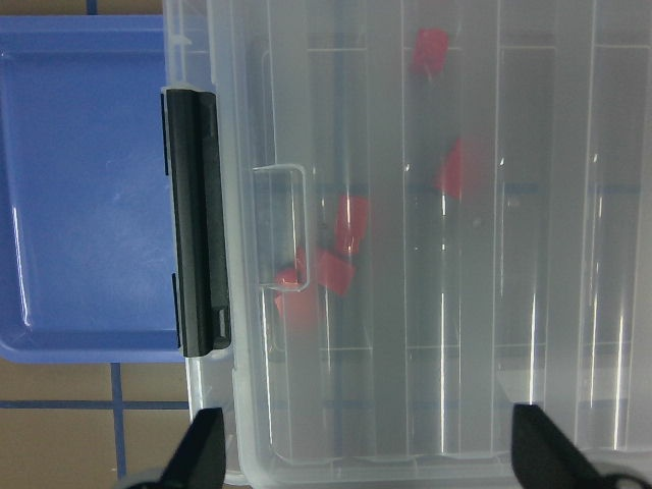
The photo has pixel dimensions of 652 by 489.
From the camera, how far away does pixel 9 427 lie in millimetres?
514

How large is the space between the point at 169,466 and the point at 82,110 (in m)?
0.443

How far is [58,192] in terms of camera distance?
47.3cm

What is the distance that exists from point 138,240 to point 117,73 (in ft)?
0.536

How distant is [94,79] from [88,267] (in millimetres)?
186

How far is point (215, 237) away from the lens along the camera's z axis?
311 millimetres

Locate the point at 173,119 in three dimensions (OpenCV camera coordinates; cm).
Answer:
(-9.6, -7.9, 29.3)

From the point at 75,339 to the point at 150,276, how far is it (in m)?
0.102

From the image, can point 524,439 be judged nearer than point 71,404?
Yes

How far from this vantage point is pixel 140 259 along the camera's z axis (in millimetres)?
484

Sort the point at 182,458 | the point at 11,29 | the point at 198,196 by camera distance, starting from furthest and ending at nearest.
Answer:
the point at 11,29, the point at 198,196, the point at 182,458

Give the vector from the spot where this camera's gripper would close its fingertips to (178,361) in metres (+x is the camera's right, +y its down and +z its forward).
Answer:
(-0.165, 0.060, 0.322)

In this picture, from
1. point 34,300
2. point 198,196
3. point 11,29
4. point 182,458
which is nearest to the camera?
point 182,458

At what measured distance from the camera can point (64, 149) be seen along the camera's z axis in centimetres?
46.6

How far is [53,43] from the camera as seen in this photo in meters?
0.442

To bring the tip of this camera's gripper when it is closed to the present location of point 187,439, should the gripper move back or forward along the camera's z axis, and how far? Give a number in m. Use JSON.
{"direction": "back", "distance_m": 0.035}

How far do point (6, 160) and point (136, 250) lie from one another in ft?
0.496

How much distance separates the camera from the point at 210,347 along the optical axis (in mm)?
318

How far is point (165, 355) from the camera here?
481 mm

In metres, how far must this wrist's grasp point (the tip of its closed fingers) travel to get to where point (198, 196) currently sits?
0.195

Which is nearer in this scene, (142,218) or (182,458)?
(182,458)

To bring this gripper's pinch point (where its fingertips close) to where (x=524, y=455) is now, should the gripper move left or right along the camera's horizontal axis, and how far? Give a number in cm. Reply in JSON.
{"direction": "right", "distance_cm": 4.4}

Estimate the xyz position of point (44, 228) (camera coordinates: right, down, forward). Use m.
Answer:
(-0.288, -0.018, 0.478)

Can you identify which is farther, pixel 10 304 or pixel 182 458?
pixel 10 304

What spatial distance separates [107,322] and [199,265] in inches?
9.69

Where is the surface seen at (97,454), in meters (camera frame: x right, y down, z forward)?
(-0.256, 0.230, 0.521)

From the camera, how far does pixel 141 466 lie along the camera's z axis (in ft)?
1.719
